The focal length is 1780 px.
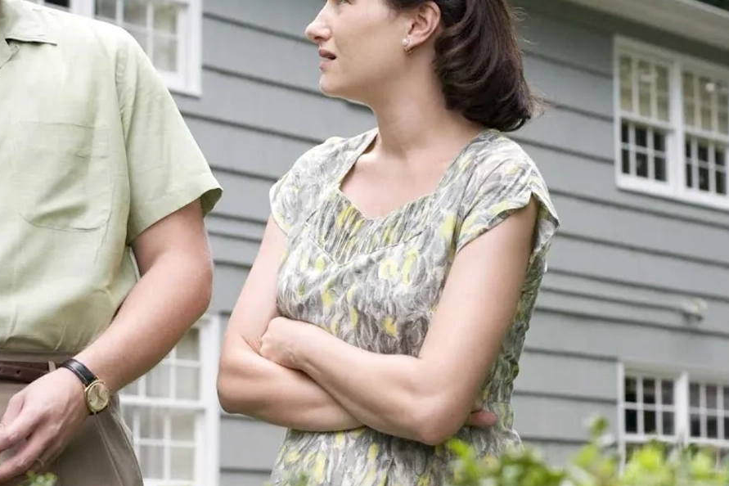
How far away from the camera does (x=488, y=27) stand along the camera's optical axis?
10.1ft

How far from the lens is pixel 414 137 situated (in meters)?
3.10

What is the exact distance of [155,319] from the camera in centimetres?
308

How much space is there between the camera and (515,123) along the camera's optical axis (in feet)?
10.6

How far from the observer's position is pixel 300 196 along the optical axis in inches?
128

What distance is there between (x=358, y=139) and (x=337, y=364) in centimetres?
56

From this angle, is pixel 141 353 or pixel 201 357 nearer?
pixel 141 353

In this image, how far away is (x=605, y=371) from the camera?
1364 centimetres

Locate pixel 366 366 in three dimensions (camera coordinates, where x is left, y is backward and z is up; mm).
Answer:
(-4, -2826, -196)

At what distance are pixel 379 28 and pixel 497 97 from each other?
0.24 metres

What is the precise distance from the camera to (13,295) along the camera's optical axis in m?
3.04

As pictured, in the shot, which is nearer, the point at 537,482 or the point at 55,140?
the point at 537,482

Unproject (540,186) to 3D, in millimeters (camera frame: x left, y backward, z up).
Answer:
(-287, -2897, 91)

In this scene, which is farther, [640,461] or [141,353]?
[141,353]

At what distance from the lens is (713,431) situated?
14753mm

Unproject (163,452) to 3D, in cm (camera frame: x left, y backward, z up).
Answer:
(116, -1024, -120)

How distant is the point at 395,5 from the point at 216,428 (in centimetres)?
756

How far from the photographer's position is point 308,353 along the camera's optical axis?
115 inches

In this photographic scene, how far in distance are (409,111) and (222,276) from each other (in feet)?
25.4

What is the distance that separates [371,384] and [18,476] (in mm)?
615

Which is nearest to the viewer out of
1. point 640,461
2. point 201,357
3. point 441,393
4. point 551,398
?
point 640,461

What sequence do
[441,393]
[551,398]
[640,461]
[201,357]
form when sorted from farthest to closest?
[551,398]
[201,357]
[441,393]
[640,461]

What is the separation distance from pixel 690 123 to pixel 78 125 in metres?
12.1
